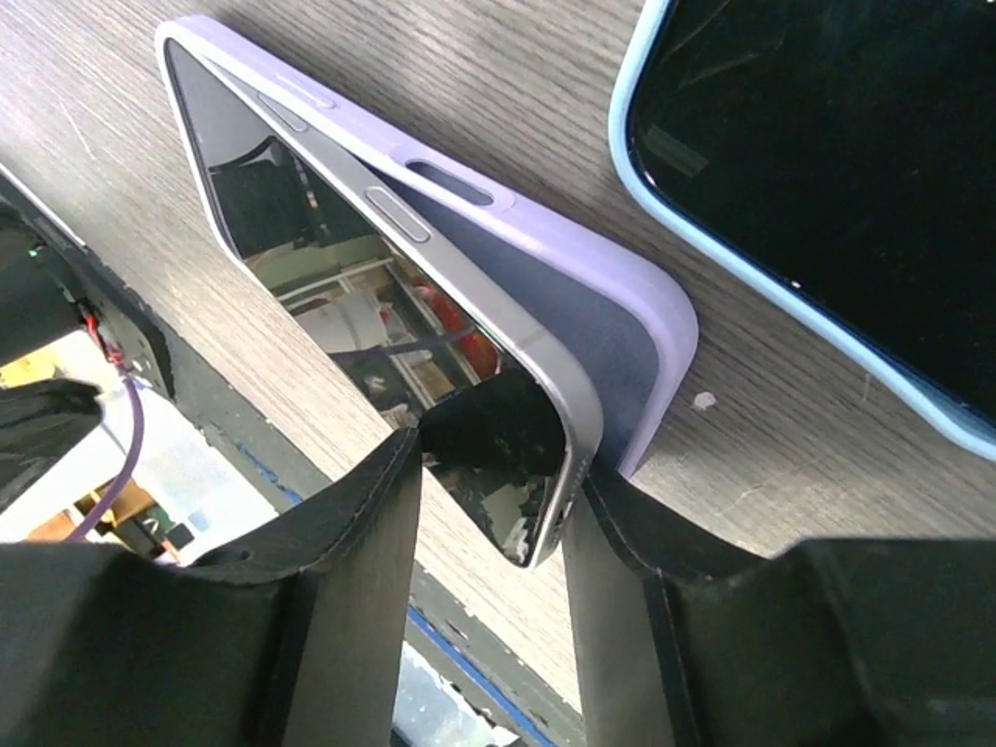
Say the light blue case at (970, 431) is blown leftward. Does it drift toward the edge or the middle of the image? The middle
After a vertical flip of this frame, where would the light blue case at (970, 431) appear: right or left? Right
